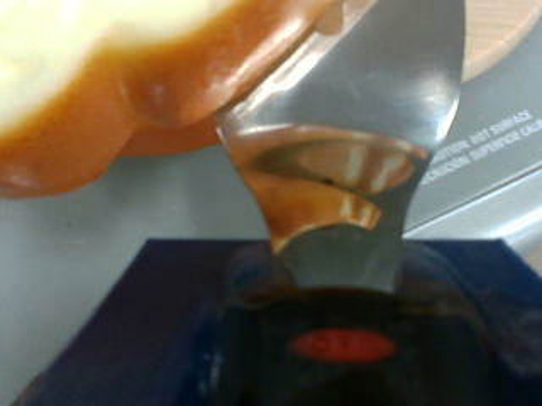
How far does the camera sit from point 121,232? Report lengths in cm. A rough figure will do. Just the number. 14
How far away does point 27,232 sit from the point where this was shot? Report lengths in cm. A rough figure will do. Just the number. 14
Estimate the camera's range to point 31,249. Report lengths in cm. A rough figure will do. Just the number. 14
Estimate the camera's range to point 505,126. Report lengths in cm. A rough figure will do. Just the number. 15
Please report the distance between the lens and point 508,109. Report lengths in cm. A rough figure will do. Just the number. 15
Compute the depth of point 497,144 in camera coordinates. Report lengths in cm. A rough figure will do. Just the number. 15
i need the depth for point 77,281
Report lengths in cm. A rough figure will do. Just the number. 14
